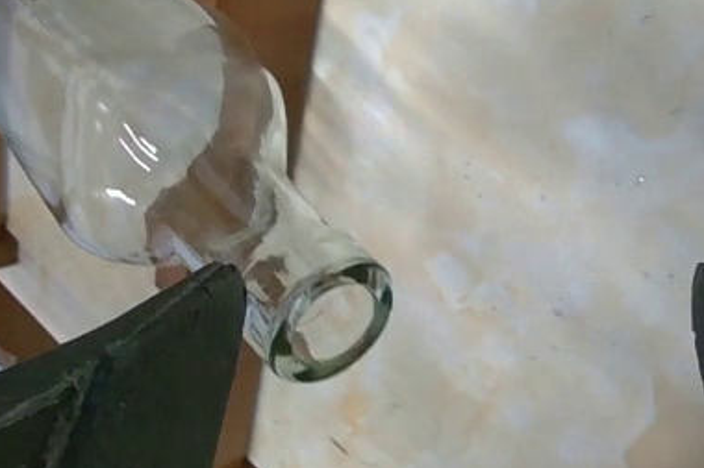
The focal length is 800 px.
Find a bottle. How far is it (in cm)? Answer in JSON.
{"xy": [115, 76], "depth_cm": 18.4}
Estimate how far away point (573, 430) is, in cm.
21.7
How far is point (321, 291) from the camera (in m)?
0.157
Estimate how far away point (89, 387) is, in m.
0.092
